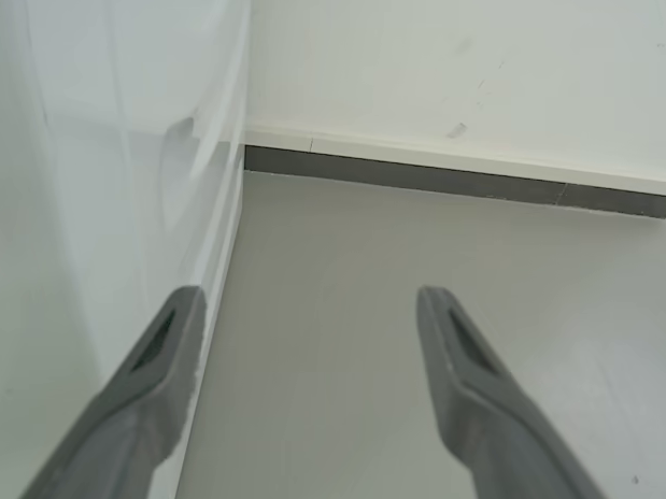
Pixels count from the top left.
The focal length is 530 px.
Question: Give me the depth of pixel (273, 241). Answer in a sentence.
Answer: Pixel (273, 241) appears at a camera distance of 72 centimeters.

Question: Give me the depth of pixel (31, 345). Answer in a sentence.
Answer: Pixel (31, 345) appears at a camera distance of 20 centimeters.

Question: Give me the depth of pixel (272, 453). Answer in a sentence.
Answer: Pixel (272, 453) appears at a camera distance of 48 centimeters.

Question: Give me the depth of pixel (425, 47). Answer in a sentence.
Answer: Pixel (425, 47) appears at a camera distance of 72 centimeters.

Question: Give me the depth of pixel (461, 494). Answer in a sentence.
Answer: Pixel (461, 494) appears at a camera distance of 48 centimeters.

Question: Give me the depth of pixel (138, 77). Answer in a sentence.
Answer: Pixel (138, 77) appears at a camera distance of 22 centimeters.

